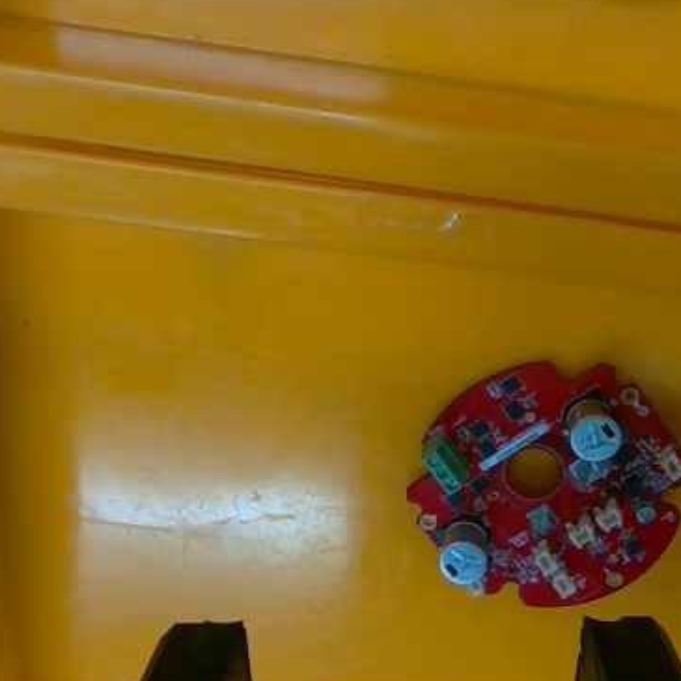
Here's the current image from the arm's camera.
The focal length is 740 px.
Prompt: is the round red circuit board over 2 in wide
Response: Yep

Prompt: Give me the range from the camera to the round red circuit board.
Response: 9.9 in

